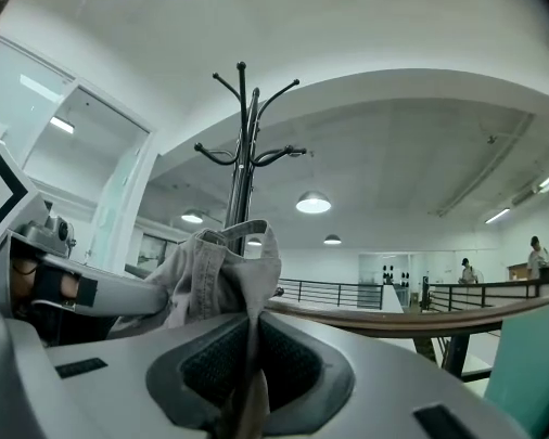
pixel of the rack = (244, 141)
